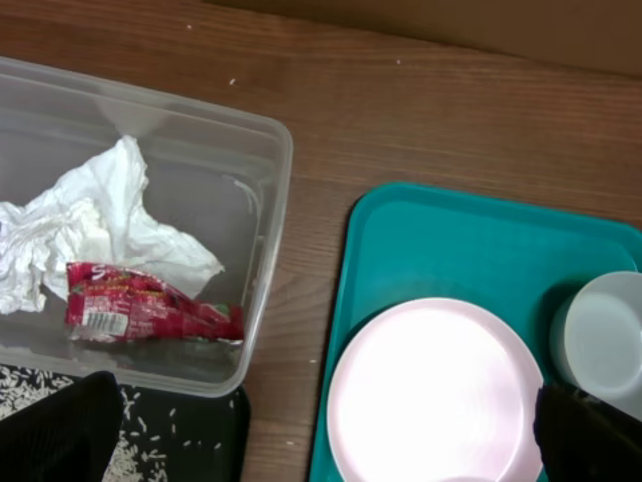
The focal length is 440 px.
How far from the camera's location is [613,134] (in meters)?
0.438

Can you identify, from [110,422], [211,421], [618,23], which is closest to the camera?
[110,422]

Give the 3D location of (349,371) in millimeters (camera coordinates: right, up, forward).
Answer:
(24, -108, 360)

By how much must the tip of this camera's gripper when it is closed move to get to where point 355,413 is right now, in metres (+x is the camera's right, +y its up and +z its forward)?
(0.027, -0.108, 0.262)

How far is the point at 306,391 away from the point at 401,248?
14.9cm

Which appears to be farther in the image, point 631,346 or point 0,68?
point 631,346

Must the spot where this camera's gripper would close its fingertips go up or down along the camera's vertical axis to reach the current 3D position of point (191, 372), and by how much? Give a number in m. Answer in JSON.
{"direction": "down", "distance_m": 0.067}

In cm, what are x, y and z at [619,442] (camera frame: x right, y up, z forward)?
(4.8, -3.2, 6.8)

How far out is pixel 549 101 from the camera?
438 millimetres

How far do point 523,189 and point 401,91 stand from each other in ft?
0.498

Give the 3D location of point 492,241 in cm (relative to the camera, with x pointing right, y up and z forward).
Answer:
(16.0, -0.1, 40.0)

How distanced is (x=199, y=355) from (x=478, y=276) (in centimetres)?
25.2

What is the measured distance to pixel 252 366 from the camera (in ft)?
1.189

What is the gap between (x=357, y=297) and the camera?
38.0 cm

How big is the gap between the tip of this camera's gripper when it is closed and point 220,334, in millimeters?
254

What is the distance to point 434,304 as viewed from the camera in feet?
1.216

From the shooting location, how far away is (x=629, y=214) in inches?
16.63

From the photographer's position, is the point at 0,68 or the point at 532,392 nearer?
the point at 0,68

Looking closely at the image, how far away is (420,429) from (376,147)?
0.252 metres

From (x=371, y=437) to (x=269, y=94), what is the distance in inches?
12.48

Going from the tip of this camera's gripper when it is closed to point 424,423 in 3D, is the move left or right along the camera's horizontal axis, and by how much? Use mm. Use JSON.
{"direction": "right", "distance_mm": 86}

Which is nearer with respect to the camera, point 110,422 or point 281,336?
point 110,422

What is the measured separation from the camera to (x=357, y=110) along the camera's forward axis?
0.416 m

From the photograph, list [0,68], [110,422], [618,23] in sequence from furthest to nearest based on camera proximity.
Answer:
[618,23] → [0,68] → [110,422]

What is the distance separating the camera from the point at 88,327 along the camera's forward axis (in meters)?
0.328

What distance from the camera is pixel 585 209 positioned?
41.9cm

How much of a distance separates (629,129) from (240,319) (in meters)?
0.435
